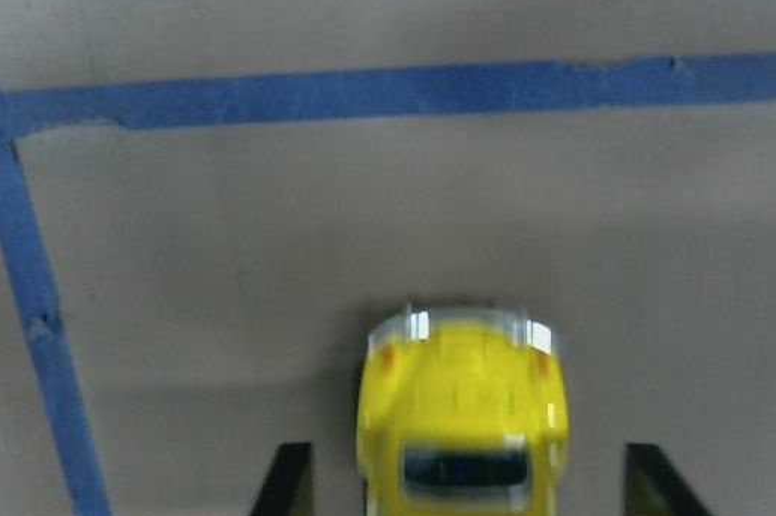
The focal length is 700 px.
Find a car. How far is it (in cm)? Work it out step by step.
Pixel: (461, 404)
Edge pixels: (356, 445), (566, 445)
Size in pixels = 566 - 356 = 210 px
Real size ≈ 4.4 cm
Depth = focal length · real size / size in pixels = 700 · 4.4 / 210 = 14.7 cm
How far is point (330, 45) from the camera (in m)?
0.14
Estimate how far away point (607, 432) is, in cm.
17.2
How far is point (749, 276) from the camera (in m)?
0.16
